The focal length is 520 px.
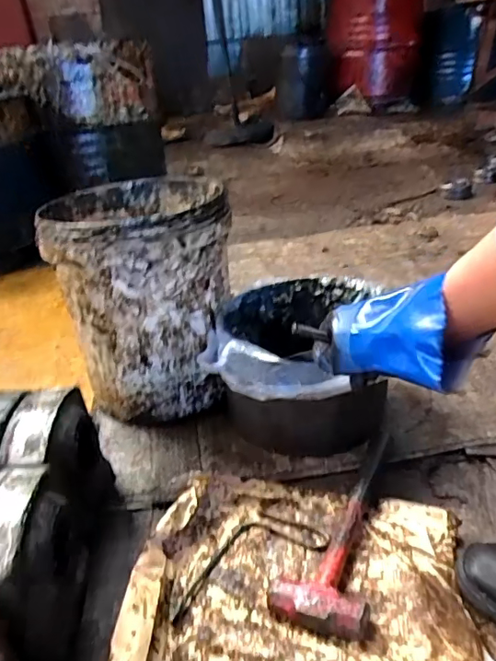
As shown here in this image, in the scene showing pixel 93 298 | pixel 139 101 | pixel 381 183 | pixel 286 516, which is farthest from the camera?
pixel 381 183

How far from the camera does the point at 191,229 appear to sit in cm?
75.7

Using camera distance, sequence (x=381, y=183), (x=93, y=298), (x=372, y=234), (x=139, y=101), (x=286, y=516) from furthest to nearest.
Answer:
(x=381, y=183), (x=139, y=101), (x=372, y=234), (x=93, y=298), (x=286, y=516)

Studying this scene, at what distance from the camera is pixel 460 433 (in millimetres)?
808

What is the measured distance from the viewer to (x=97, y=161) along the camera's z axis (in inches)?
67.28

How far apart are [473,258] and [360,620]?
0.385m

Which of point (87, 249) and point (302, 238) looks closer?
point (87, 249)

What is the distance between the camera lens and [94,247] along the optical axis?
0.726 m

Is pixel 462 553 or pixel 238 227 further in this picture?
pixel 238 227

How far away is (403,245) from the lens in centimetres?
146.1

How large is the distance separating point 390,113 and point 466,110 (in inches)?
19.00

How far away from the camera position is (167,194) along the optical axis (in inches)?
37.69

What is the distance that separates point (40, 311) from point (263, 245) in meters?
0.649

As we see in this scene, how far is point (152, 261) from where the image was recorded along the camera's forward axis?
74.4 centimetres

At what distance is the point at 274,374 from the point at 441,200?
1.187m

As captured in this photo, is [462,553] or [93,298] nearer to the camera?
[462,553]

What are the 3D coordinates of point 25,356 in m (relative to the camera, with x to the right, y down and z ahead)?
(-0.476, 0.057, 1.105)

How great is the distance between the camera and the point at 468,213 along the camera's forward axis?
159.7 cm

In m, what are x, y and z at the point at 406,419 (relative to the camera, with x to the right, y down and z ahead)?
(0.260, 0.147, 0.854)

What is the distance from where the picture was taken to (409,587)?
580 mm

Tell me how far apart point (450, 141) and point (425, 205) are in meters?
0.664

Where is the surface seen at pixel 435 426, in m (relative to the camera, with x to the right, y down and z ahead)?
(0.301, 0.155, 0.834)

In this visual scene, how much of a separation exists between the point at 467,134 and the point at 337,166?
521 mm
